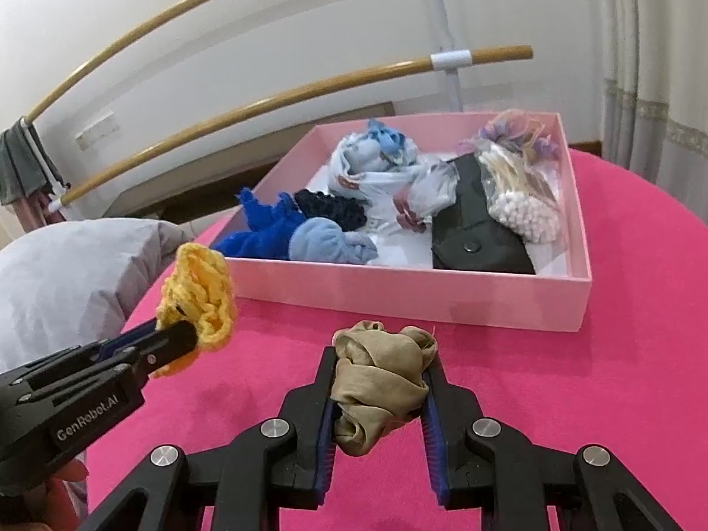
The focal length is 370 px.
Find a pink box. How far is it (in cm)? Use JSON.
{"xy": [417, 294], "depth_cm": 22.3}
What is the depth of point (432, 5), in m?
1.091
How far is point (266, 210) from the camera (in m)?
0.290
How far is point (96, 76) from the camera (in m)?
1.266
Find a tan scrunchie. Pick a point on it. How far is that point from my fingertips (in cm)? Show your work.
Where the fingertips would meet: pixel (380, 370), depth ~ 12.9 cm
Tan scrunchie: pixel (382, 380), depth ~ 9.5 cm
Ahead = object depth - fingertip depth = 9.5 - 12.9 = -3.4 cm
Right of the fingertips ~ 0.0 cm
Down from the fingertips ~ -0.7 cm
Straight-line distance = sqrt(ahead**2 + right**2 + down**2) = sqrt((-3.4)**2 + 0.0**2 + (-0.7)**2) = 3.5 cm
